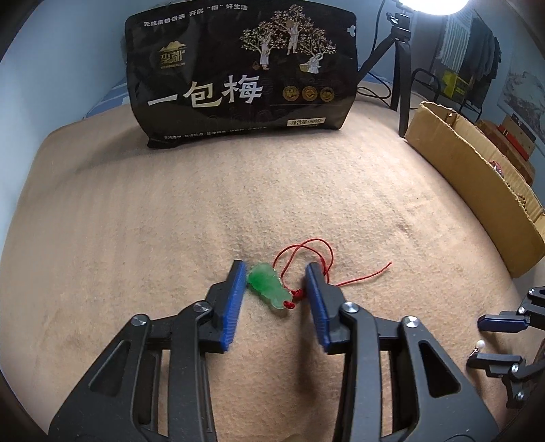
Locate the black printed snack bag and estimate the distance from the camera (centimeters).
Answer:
[238, 75], 16.3 centimeters

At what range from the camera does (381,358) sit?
88mm

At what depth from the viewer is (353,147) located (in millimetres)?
211

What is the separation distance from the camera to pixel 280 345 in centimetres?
9.4

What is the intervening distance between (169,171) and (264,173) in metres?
0.09

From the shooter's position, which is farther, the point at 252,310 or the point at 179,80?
the point at 179,80

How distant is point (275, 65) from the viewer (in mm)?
164

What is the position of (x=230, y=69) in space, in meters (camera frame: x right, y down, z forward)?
(-0.040, -0.135, 0.157)

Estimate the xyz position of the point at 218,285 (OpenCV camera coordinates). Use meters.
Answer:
(-0.026, 0.034, 0.094)

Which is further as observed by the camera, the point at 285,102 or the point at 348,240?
the point at 285,102

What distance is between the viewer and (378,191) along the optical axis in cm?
17.0

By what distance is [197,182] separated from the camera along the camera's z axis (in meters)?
0.16

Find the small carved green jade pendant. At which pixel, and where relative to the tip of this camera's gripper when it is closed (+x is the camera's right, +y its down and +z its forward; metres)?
(269, 285), offset (-0.002, 0.005, -0.017)

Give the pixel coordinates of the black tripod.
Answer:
(399, 68)

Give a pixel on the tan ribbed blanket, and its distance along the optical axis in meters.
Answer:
[238,203], 0.150 meters

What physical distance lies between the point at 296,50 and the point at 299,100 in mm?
55

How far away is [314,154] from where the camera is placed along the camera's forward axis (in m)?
0.19

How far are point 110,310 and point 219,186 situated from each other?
123mm

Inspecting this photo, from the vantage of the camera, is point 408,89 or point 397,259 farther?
point 408,89

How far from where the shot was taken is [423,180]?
0.19 metres

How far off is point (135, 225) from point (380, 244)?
0.18 metres
